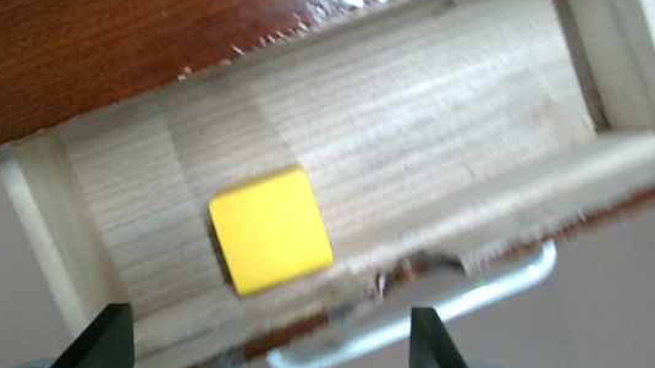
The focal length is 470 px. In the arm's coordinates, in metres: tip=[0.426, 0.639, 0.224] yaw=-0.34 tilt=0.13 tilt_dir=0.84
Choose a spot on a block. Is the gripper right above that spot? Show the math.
Block: pixel (268, 220)
Going straight down, the gripper lands at: (277, 272)
Error right in the picture: about -0.004 m
Error up in the picture: about 0.025 m
Picture right, in the arm's axes = (cos(yaw), sin(yaw)) = (cos(-0.34), sin(-0.34)) = (0.943, -0.333)
Picture up, in the arm's axes = (-sin(yaw), cos(yaw)) = (0.333, 0.943)
Move = error right * picture right + error up * picture up = -0.004 * (0.943, -0.333) + 0.025 * (0.333, 0.943) = (0.005, 0.025) m
New position = tip + move = (0.426, 0.639) + (0.005, 0.025) = (0.431, 0.664) m
Length of the move = sqrt(0.005^2 + 0.025^2) = 0.025 m
Lined up (within 0.02 m)? 0.025 >= 0.02, so no
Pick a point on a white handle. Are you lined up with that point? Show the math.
White handle: pixel (311, 357)
Going straight down, the gripper lands at: (277, 272)
Error right in the picture: about 0.017 m
Error up in the picture: about -0.051 m
Picture right, in the arm's axes = (cos(yaw), sin(yaw)) = (cos(-0.34), sin(-0.34)) = (0.943, -0.333)
Picture up, in the arm's axes = (-sin(yaw), cos(yaw)) = (0.333, 0.943)
Move = error right * picture right + error up * picture up = 0.017 * (0.943, -0.333) + (-0.051) * (0.333, 0.943) = (-0.001, -0.054) m
New position = tip + move = (0.426, 0.639) + (-0.001, -0.054) = (0.425, 0.585) m
Length of the move = sqrt((-0.001)^2 + (-0.054)^2) = 0.054 m
Lined up (within 0.02 m)? 0.054 >= 0.02, so no
